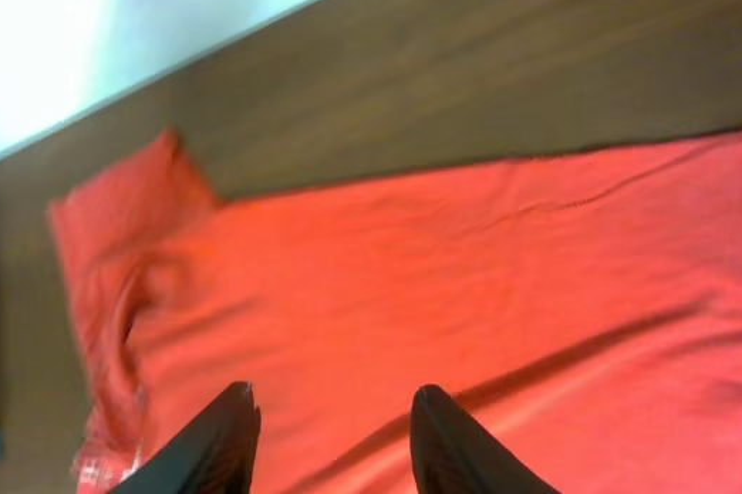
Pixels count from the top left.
Is the red fabric seen at (559, 286) inside 62 centimetres of the manipulator's finger tips? Answer yes or no. Answer: yes
